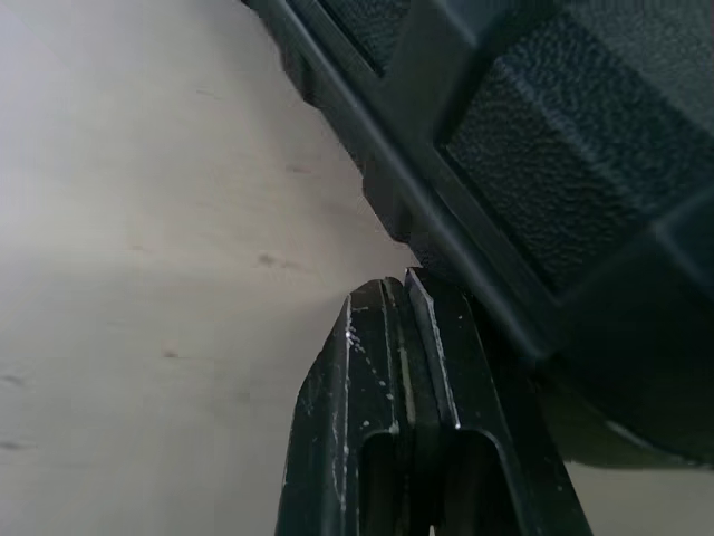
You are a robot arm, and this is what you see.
The distance from the camera to point (447, 507) is 6 cm.
The Euclidean distance from point (499, 470) to point (490, 121) measures 5 cm.
The estimated depth of point (186, 278) from the camera is 9 cm.
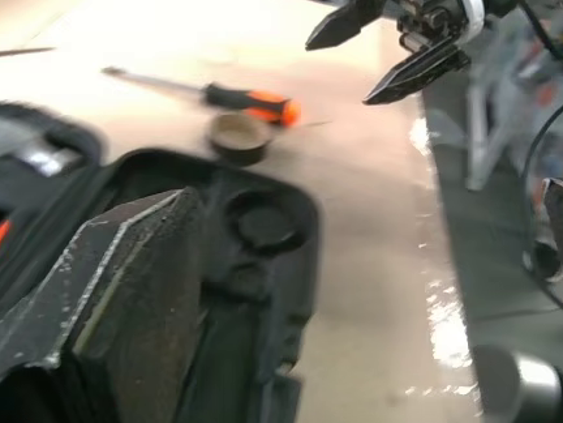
The distance from the camera to point (317, 29) is 39 cm.
The Euclidean distance from point (317, 29) to point (68, 261) measures 35 cm.
The estimated depth of point (68, 261) from the camera is 7 cm.
